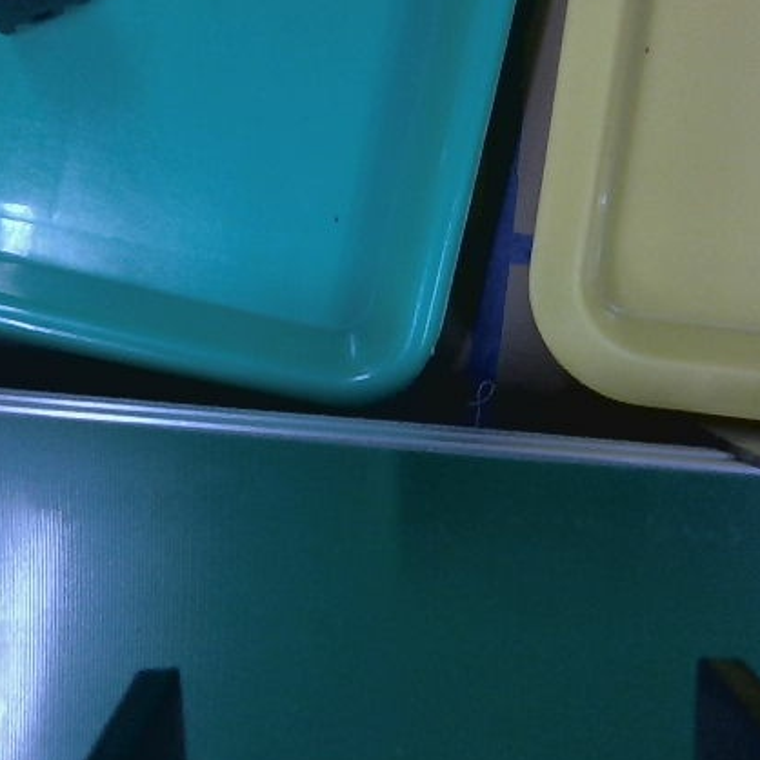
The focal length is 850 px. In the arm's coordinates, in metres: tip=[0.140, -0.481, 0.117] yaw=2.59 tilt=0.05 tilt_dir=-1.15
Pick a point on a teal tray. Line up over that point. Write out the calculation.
Teal tray: at (208, 173)
Where the gripper would land: (427, 595)
Gap right in the picture ≈ -0.064 m
Gap up in the picture ≈ 0.114 m
Picture right, in the arm's axes = (cos(yaw), sin(yaw)) = (cos(2.59), sin(2.59)) = (-0.852, 0.524)
Picture up, in the arm's axes = (-sin(yaw), cos(yaw)) = (-0.524, -0.852)
Move = gap right × picture right + gap up × picture up = -0.064 × (-0.852, 0.524) + 0.114 × (-0.524, -0.852) = (-0.005, -0.131) m
Target = tip + move = (0.140, -0.481) + (-0.005, -0.131) = (0.135, -0.612) m
Distance to move = √((-0.005)² + (-0.131)²) = 0.131 m
Lined up before moving (within 0.02 m)? 0.131 ≥ 0.02, so no
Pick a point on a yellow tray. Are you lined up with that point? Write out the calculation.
Yellow tray: at (740, 251)
Where the gripper would land: (427, 595)
Gap right in the picture ≈ 0.099 m
Gap up in the picture ≈ 0.085 m
Picture right, in the arm's axes = (cos(yaw), sin(yaw)) = (cos(2.59), sin(2.59)) = (-0.852, 0.524)
Picture up, in the arm's axes = (-sin(yaw), cos(yaw)) = (-0.524, -0.852)
Move = gap right × picture right + gap up × picture up = 0.099 × (-0.852, 0.524) + 0.085 × (-0.524, -0.852) = (-0.129, -0.021) m
Target = tip + move = (0.140, -0.481) + (-0.129, -0.021) = (0.011, -0.502) m
Distance to move = √((-0.129)² + (-0.021)²) = 0.131 m
Lined up (within 0.02 m)? 0.131 ≥ 0.02, so no
